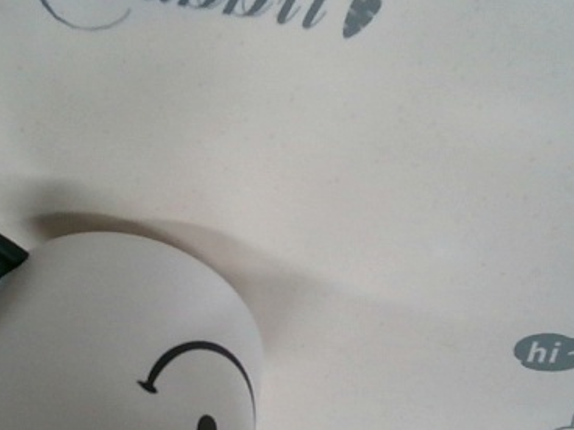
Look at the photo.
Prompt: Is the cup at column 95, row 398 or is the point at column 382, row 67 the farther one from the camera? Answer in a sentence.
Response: It's the point at column 382, row 67.

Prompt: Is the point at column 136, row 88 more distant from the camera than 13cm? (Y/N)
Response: Y.

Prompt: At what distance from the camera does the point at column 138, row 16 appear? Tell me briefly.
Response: Estimated at 15.7cm.

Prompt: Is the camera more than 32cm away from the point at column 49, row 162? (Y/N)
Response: N.

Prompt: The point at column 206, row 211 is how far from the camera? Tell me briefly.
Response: 18.0cm from the camera.

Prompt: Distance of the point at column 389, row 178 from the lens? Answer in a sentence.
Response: The depth is 17.6cm.

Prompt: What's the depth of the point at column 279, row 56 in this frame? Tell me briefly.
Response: Maybe 16.1cm.

